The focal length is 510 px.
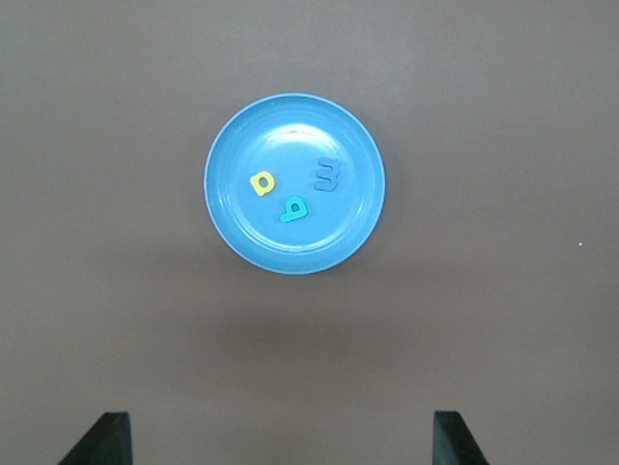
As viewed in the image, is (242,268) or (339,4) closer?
(339,4)

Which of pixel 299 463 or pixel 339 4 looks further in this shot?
pixel 299 463

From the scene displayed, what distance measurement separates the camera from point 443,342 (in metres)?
0.61

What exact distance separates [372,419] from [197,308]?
0.830ft

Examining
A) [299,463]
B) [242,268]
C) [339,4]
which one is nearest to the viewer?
[339,4]

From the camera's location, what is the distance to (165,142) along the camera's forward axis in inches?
22.76

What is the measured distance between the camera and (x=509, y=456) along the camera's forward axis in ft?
2.09

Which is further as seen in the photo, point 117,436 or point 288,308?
point 288,308

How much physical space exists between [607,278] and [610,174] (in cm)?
12.3

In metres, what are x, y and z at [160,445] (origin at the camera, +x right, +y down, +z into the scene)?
(-0.186, 0.266, 0.641)

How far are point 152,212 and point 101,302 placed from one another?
0.13 m

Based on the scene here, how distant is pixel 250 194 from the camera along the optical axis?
1.900 ft

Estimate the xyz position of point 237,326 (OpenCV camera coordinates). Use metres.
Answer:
(-0.086, 0.112, 0.613)

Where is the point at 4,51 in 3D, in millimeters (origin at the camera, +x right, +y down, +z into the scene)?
(-336, -200, 564)

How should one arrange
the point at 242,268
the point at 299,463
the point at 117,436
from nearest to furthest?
the point at 117,436, the point at 242,268, the point at 299,463

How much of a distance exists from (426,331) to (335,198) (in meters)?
0.20

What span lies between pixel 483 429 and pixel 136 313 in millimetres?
446

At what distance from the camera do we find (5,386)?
2.070ft

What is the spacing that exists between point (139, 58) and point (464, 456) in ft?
1.81

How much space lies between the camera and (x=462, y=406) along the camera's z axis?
626mm

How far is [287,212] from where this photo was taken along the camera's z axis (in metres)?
0.58

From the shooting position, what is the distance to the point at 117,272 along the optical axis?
0.60 metres

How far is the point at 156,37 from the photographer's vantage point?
1.833 ft
